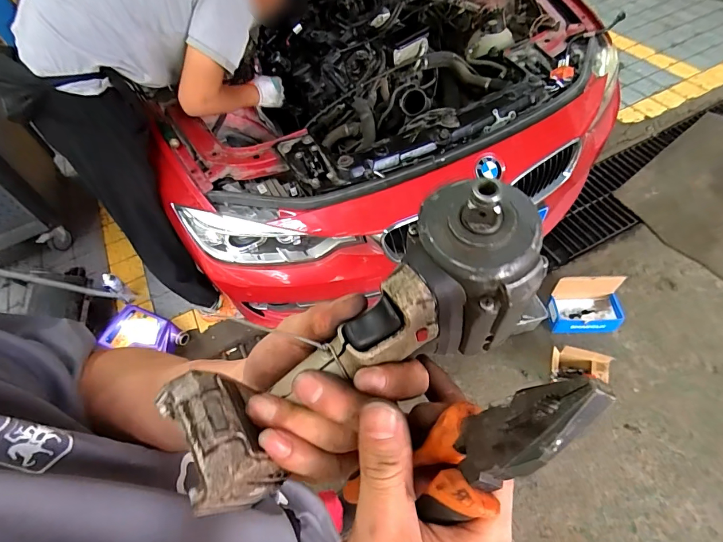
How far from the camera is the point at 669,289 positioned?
1.662 m

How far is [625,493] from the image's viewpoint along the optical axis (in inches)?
47.86

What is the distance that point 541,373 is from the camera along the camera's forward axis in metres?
1.456

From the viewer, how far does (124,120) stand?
103.4cm

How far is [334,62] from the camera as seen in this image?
1.338m

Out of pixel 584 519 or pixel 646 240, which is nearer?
pixel 584 519

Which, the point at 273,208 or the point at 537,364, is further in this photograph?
the point at 537,364

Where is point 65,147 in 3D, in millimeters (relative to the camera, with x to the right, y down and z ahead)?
(-789, -329, 1050)

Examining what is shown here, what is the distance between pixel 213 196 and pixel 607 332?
1.497 metres

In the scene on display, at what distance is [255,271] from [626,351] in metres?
1.400

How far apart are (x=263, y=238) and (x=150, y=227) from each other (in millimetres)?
410

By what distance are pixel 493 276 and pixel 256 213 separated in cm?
100.8

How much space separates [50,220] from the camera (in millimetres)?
1948

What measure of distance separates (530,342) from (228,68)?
1428 mm

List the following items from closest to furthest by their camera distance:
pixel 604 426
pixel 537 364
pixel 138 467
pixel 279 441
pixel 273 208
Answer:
pixel 279 441
pixel 138 467
pixel 273 208
pixel 604 426
pixel 537 364

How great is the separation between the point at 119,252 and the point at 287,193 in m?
1.395

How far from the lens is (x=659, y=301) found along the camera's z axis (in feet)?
5.353

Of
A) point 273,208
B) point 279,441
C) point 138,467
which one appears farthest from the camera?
point 273,208

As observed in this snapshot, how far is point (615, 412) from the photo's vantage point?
4.405 ft

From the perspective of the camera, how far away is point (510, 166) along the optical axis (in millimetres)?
1111

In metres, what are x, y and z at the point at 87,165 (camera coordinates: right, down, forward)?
(-0.760, -0.293, 1.093)

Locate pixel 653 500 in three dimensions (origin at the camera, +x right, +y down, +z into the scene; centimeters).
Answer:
(91.0, 71.5, 122.9)

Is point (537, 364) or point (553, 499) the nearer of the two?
point (553, 499)
